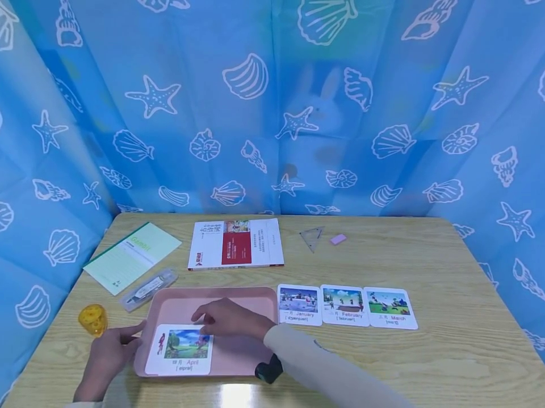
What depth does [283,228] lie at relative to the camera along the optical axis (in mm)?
803

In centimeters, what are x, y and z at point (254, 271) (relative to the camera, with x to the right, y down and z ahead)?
(-4.6, 18.4, 69.5)

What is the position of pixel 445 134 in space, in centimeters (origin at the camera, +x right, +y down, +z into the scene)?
(40.1, -18.0, 67.3)

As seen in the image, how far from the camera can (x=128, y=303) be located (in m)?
0.609

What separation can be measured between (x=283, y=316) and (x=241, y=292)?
0.366ft

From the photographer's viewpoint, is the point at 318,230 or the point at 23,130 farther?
the point at 318,230

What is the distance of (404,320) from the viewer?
0.613 metres

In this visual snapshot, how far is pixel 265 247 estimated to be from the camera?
74.3 cm

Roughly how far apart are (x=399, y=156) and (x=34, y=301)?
874mm

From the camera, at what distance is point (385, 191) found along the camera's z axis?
78.3 centimetres

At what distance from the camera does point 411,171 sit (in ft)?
2.464

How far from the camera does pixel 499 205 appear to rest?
72.7 centimetres

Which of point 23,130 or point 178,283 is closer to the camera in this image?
point 23,130

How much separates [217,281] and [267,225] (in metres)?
0.224

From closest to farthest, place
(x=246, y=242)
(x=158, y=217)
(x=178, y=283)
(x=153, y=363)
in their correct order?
1. (x=153, y=363)
2. (x=178, y=283)
3. (x=246, y=242)
4. (x=158, y=217)

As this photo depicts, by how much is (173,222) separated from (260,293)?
0.351m

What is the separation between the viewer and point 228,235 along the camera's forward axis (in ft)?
2.520

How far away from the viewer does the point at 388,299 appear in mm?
651

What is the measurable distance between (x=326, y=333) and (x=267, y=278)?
0.184 m

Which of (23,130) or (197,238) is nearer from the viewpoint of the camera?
(23,130)

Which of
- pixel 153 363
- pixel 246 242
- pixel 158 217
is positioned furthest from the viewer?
pixel 158 217

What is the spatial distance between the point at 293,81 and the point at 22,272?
685 millimetres

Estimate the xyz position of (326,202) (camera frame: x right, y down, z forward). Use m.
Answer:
(0.154, -0.003, 0.823)
